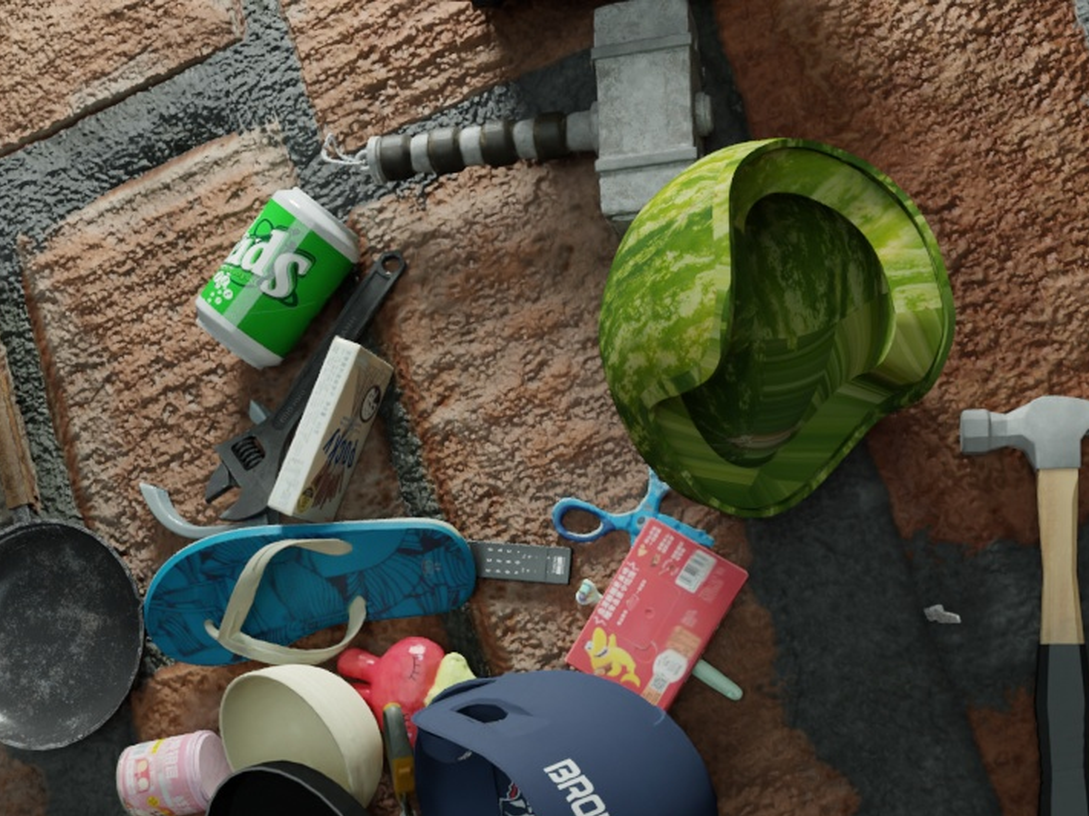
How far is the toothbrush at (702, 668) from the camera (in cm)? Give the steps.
Opposite edges: (577, 588), (742, 697)
Physical size parallel to the image plane ≈ 15.6 cm
Size in pixels = √((742 − 577)² + (697 − 588)²) = 198 px
Focal length ≈ 1410 px
Distance from the camera = focal length × physical size / size in pixels = 1410 × 15.6 / 198 = 111.1 cm
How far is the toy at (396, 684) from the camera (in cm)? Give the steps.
Opposite edges: (336, 659), (416, 731)
Physical size parallel to the image plane ≈ 8.8 cm
Size in pixels = √((416 − 336)² + (731 − 659)²) = 108 px
Distance from the camera = focal length × physical size / size in pixels = 1410 × 8.8 / 108 = 114.9 cm
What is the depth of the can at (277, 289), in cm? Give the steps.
Opposite edges: (327, 210), (224, 346)
Physical size parallel to the image plane ≈ 14.5 cm
Size in pixels = √((327 − 224)² + (346 − 210)²) = 171 px
Distance from the camera = focal length × physical size / size in pixels = 1410 × 14.5 / 171 = 119.6 cm
